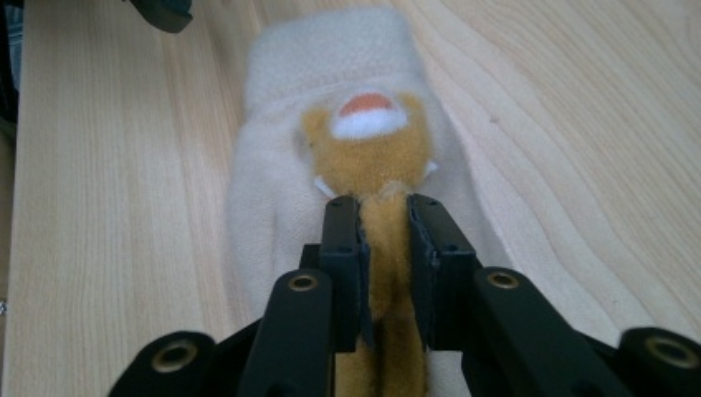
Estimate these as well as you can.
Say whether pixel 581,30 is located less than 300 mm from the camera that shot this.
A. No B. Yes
B

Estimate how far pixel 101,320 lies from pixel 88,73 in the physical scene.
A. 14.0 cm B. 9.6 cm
A

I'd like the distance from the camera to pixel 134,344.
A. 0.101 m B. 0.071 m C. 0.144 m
C

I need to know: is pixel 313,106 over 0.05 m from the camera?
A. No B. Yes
B

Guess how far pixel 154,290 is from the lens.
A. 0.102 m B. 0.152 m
B

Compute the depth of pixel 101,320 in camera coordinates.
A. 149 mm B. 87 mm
A

